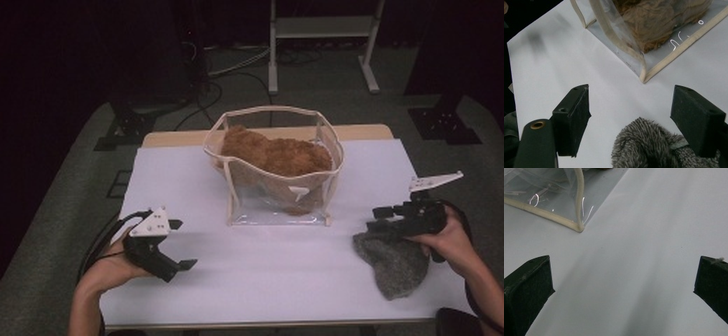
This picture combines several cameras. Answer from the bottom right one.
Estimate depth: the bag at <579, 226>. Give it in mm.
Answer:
232
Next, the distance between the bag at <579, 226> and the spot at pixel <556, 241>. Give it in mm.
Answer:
40
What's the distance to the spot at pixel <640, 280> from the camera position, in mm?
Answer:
195
